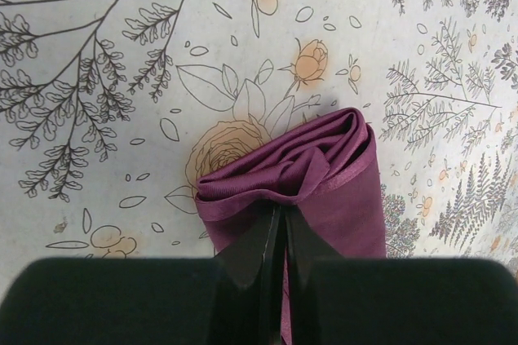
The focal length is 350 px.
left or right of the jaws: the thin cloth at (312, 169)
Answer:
That's right.
